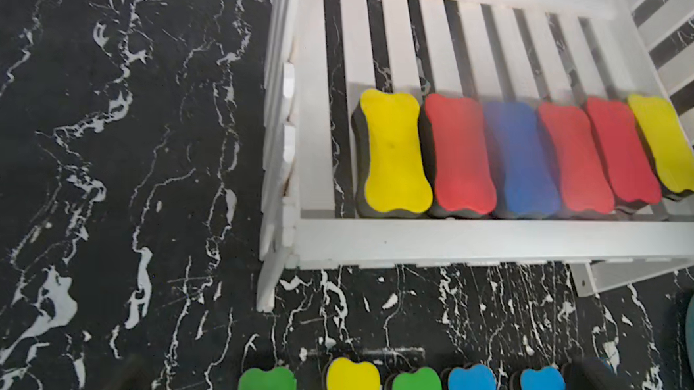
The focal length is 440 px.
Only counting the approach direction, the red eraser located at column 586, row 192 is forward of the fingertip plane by 16cm.
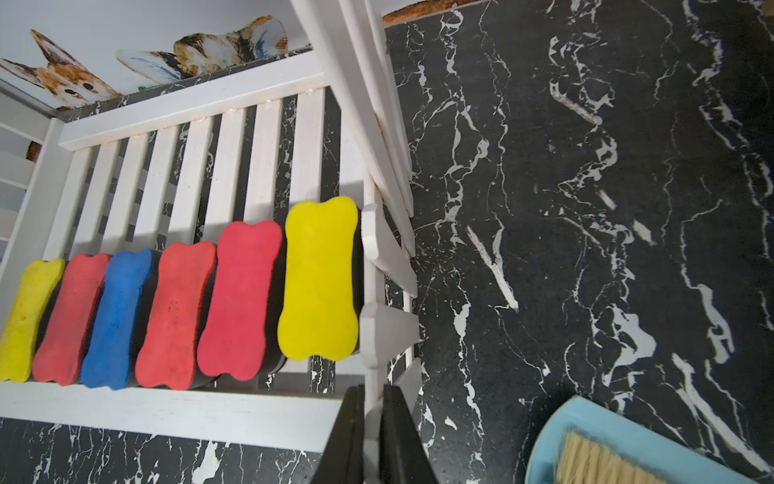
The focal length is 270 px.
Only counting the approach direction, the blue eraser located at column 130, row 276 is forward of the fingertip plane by 7cm.
